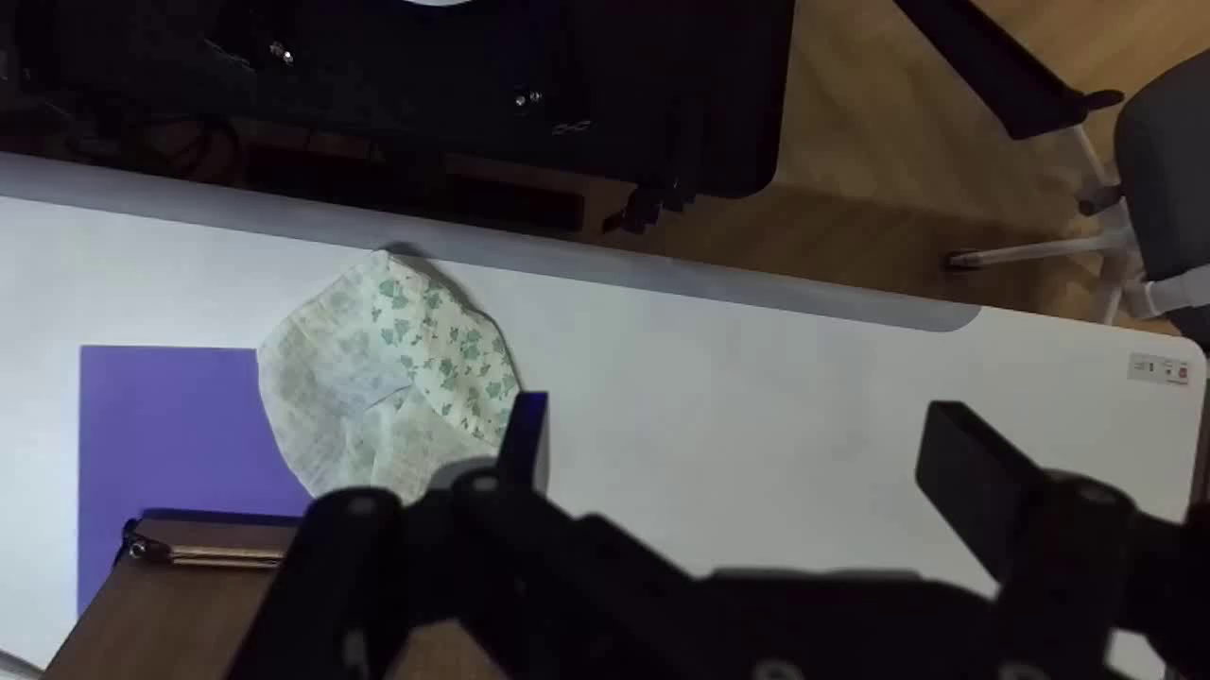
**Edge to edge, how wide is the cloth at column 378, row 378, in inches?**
Roughly 7.9in.

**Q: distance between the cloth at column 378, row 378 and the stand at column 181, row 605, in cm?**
Roughly 21.3cm.

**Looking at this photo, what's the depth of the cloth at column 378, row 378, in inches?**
Roughly 23.0in.

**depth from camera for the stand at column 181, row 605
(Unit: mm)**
Roughly 493mm.

